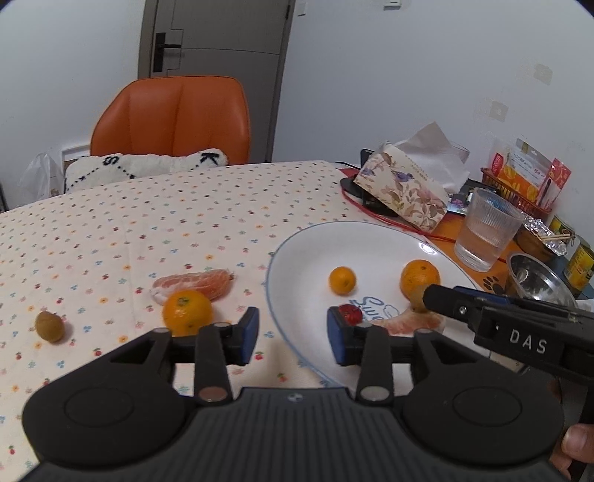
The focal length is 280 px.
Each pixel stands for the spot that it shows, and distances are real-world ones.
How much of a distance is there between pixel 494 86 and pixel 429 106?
26.5 centimetres

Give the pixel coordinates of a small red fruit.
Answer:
(351,313)

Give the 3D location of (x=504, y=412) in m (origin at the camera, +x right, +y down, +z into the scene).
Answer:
(0.049, 0.039, 0.042)

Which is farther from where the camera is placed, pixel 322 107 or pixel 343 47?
pixel 322 107

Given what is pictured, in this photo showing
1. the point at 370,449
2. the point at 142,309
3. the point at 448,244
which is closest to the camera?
the point at 370,449

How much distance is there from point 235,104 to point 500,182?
2.257 ft

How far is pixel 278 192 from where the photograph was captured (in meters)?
0.412

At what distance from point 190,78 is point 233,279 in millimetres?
704

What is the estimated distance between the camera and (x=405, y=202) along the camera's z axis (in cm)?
36.5

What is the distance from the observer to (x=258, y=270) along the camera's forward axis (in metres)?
0.272

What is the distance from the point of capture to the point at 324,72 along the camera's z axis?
1197 millimetres

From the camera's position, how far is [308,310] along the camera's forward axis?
0.750 ft

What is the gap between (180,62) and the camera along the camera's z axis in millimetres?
1188

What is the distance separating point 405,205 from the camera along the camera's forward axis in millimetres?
366

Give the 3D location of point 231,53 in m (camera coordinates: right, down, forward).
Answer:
(-0.368, -1.140, 1.296)

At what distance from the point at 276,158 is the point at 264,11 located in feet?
3.338

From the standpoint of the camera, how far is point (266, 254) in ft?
0.958

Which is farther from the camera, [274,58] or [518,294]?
[274,58]
